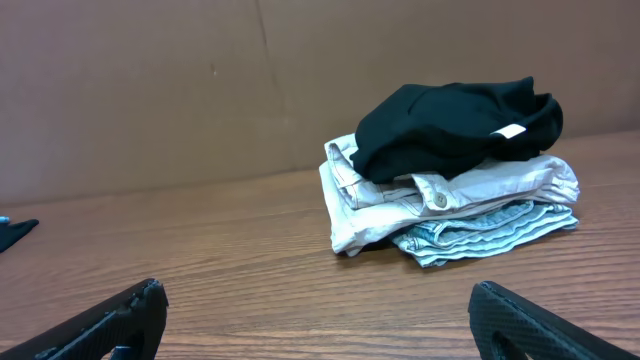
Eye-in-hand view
Query: Tell me the distance from the viewpoint to pixel (49, 233). Report lengths in inches. Round it. Number only.
Result: 24
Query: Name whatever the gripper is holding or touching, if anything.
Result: Nothing
Query: How much distance lies between the point @ (455, 124) and pixel (49, 233), point to point, in inches? Round it. Number only.
Result: 28
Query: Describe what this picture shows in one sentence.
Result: A small stack of folded fabric items, with a black one on top of white and light blue ones, sits on a brown wood-grain surface in front of a plain brown backdrop.
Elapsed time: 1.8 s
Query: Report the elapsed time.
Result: 1.8 s
Query: If I'm looking through this camera, how far away is the point @ (455, 124), in inches? Round it. Number only.
Result: 14
Query: How far off is pixel (140, 256) from whoever took this picture, in inches? Round it. Number only.
Result: 19
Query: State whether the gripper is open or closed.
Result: The gripper is open.
